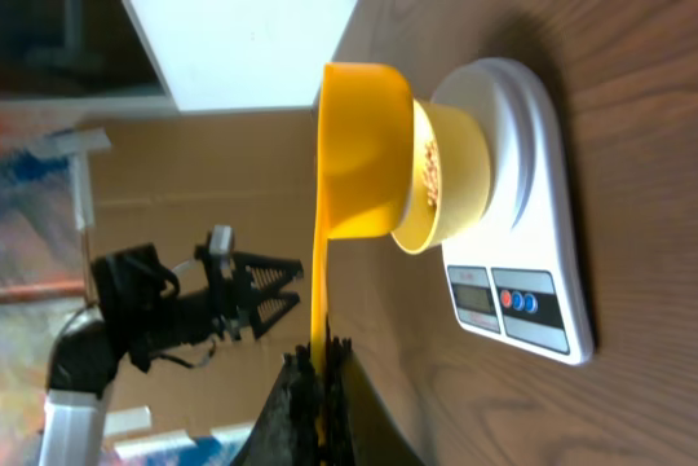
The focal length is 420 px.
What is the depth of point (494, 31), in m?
0.334
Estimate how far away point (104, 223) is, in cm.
104.6
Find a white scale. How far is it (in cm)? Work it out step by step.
Position in the image: (512, 258)
Edges: (480, 59), (525, 348)
Size in the image = √((525 - 480)² + (348 - 59)²) = 292 px
Real size ≈ 21.3 cm
Distance = focal length · real size / size in the image = 420 · 21.3 / 292 = 30.6 cm
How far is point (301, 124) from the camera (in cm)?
113.4
